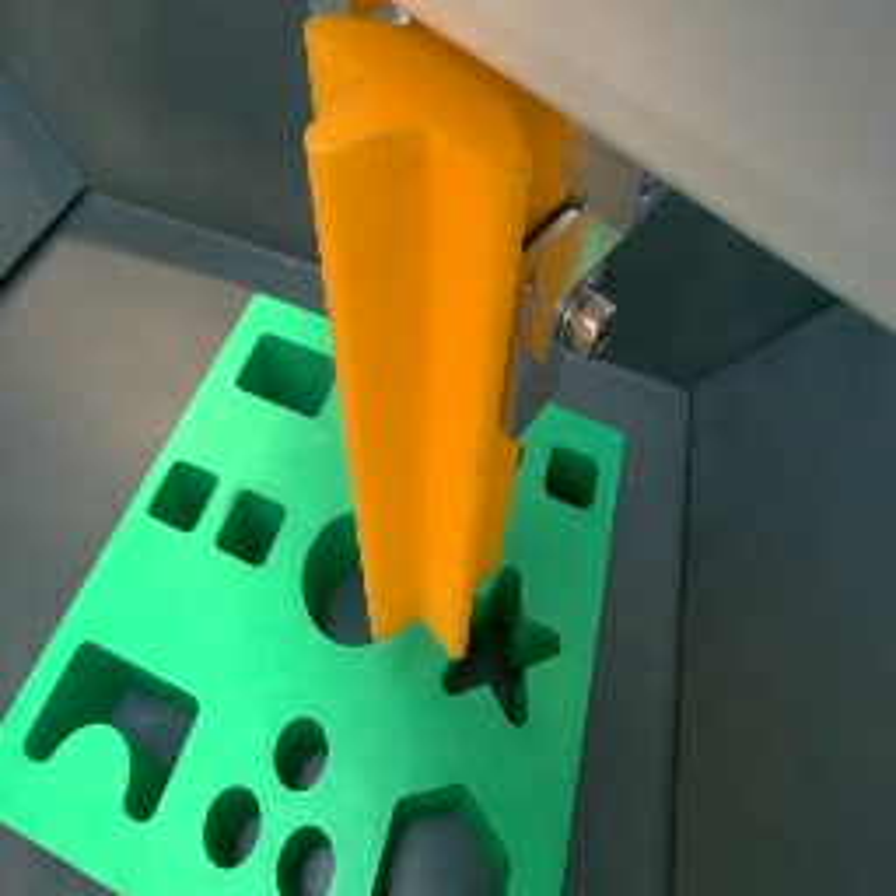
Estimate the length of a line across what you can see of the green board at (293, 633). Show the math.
Physical size ≈ 22.7 cm
Opposite edges: (100, 559), (578, 742)
Size in the image = √((578 − 100)² + (742 − 559)²) = 512 px
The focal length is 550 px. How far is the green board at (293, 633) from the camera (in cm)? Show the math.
Depth = focal length × physical size ÷ size in the image = 550 × 22.7 ÷ 512 = 24.4 cm
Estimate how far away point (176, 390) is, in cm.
36.5
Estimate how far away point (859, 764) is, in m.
0.217
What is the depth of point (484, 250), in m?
0.095
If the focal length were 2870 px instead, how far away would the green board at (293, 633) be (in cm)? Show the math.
Depth = focal length × physical size ÷ size in the image = 2870 × 22.7 ÷ 512 = 127.2 cm
